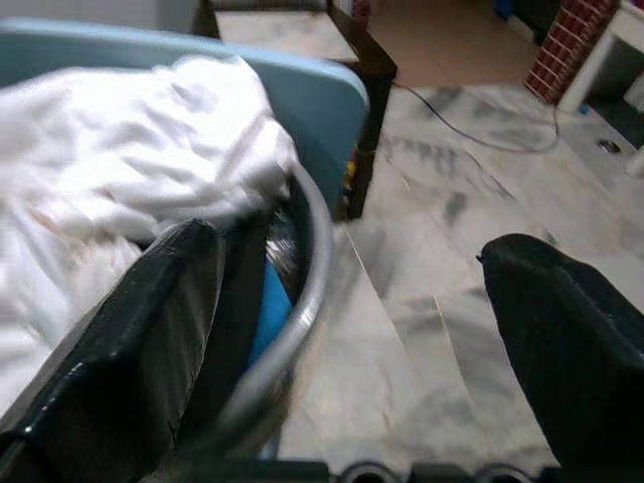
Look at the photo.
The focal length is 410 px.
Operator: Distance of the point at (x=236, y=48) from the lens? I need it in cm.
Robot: 38.4 centimeters.
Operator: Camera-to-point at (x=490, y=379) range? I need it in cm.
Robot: 87.6 centimeters.
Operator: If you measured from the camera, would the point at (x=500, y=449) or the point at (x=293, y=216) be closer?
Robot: The point at (x=293, y=216).
